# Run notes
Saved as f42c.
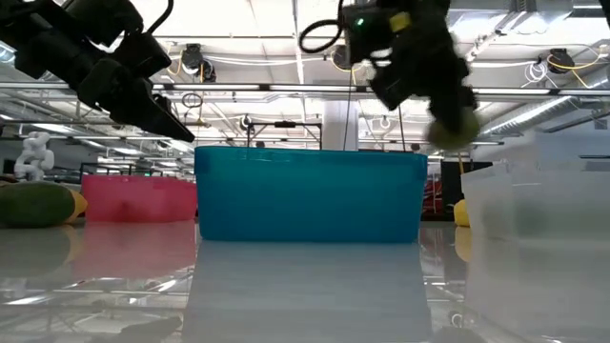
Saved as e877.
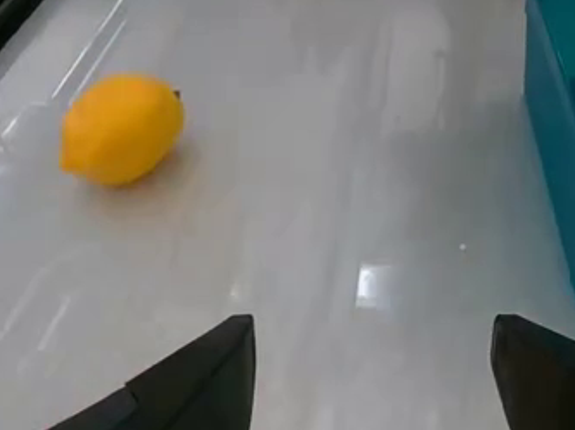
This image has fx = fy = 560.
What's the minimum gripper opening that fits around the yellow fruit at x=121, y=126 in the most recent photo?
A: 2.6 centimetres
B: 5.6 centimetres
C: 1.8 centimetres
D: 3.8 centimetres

B

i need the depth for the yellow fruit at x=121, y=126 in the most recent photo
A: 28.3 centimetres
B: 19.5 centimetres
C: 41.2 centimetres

A

